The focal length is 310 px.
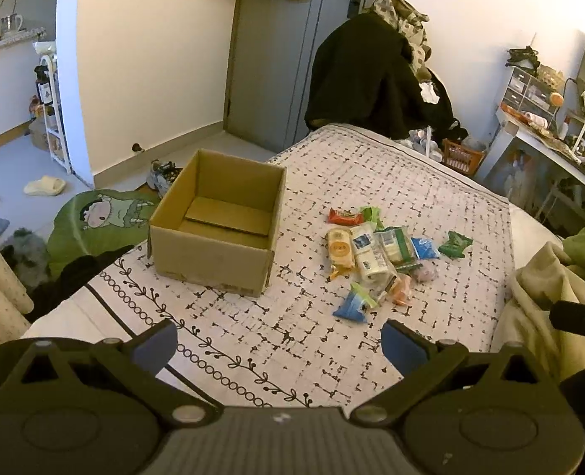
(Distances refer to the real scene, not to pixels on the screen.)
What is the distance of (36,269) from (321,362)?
103.2 cm

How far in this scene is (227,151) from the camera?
1.61m

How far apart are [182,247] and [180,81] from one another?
133.1 centimetres

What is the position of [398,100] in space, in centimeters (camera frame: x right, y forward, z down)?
(30.7, 80.6, -39.6)

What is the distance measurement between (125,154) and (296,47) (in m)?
0.97

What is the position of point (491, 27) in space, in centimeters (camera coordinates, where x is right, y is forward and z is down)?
(78.2, 81.7, -82.5)

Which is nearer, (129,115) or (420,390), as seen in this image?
(420,390)

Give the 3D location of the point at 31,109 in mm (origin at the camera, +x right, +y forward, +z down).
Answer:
(-1745, 1417, -892)

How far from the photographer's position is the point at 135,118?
4.020 feet

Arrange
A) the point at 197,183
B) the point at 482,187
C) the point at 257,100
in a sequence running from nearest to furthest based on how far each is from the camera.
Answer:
the point at 197,183
the point at 482,187
the point at 257,100

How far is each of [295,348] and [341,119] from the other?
74.8 cm

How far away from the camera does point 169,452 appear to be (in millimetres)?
43

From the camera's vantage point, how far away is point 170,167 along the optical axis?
46.79 inches

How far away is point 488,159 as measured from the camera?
2.735 ft

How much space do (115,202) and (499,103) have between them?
156.7cm

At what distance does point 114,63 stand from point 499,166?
5.217 feet

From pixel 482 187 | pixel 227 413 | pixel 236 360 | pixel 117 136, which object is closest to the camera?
pixel 227 413

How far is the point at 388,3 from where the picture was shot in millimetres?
778

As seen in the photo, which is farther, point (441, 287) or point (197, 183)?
point (197, 183)

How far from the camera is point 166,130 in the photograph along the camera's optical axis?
143.4cm

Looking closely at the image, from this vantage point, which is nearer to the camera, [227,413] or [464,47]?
[227,413]

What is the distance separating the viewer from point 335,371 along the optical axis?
33.7 centimetres

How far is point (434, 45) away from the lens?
0.99m
